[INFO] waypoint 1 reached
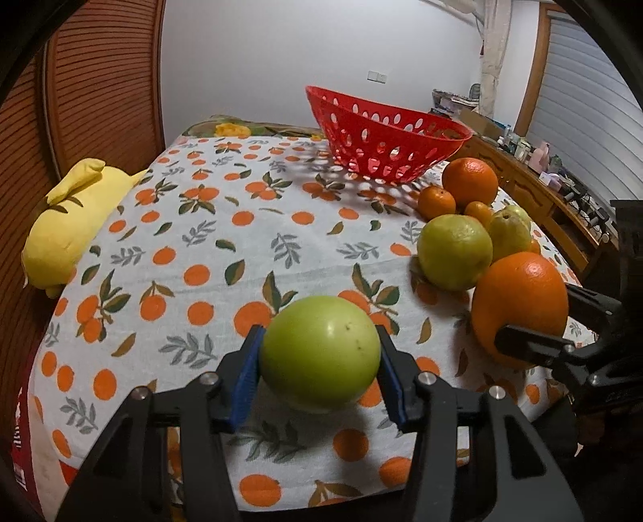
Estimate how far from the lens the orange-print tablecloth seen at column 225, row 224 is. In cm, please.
It's about 20.7 cm away.
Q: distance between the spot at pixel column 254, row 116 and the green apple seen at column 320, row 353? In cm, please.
Roughly 224.5 cm.
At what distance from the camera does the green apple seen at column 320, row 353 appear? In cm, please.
It's 7.6 cm away.
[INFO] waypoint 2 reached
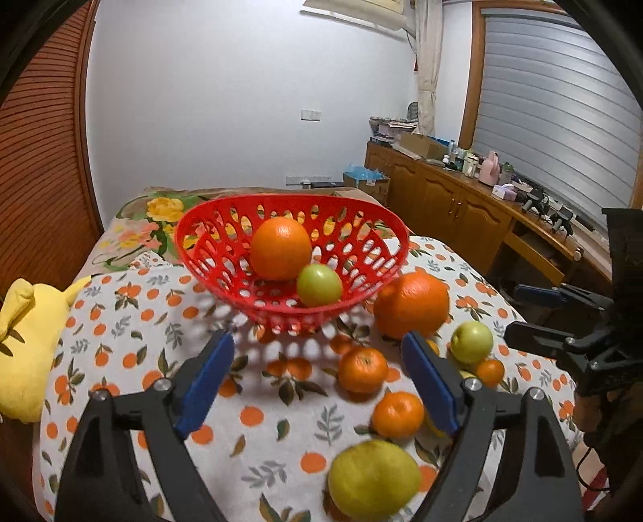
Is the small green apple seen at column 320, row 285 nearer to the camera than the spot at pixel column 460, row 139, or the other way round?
It looks like the small green apple seen at column 320, row 285 is nearer.
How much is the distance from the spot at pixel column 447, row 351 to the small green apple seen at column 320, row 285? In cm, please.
The distance is about 17.1 cm.
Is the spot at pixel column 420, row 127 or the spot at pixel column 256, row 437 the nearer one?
It's the spot at pixel column 256, row 437.
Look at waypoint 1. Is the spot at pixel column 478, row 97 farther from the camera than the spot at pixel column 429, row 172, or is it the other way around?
The more distant is the spot at pixel column 478, row 97.
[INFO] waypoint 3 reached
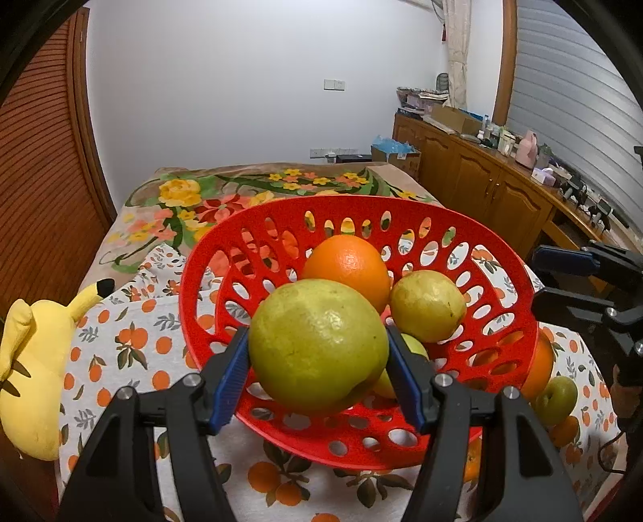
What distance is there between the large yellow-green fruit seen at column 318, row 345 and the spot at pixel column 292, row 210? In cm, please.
About 16.6 cm apart.
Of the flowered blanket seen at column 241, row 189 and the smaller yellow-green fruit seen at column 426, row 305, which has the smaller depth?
The smaller yellow-green fruit is nearer.
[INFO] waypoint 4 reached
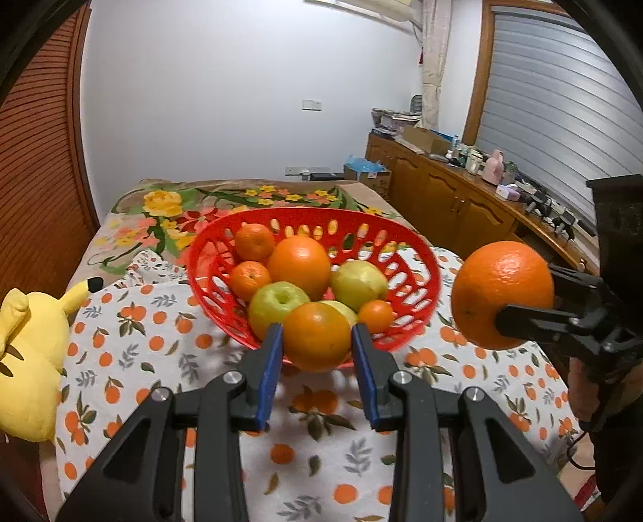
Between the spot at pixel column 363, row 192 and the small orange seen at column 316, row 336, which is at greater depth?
That would be the spot at pixel column 363, row 192.
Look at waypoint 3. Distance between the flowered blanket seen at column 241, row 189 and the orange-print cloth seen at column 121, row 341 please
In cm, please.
approx 92.0 cm
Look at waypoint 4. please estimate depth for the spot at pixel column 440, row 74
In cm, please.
That's 139.0 cm.
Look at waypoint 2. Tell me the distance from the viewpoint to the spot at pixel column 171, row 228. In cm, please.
92.6 cm.
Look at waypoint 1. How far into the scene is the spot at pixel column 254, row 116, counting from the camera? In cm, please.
Estimated at 179.9 cm.
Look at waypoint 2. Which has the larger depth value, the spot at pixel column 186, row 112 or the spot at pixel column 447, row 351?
That's the spot at pixel column 186, row 112.
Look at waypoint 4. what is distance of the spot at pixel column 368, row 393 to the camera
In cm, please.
It's 7.5 cm away.
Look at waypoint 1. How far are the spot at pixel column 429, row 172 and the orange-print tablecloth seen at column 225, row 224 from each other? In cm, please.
About 35.5 cm.
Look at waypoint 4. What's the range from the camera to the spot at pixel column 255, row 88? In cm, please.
Its depth is about 147.5 cm.
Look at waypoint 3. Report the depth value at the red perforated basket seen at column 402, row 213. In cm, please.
Looks like 23.7 cm.
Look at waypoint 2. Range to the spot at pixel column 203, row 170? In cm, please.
It's 178.2 cm away.
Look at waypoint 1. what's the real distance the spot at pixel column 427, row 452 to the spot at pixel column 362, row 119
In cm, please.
Looks like 26.6 cm.
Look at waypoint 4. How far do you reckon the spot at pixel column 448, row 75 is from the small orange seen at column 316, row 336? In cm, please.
~236.2 cm
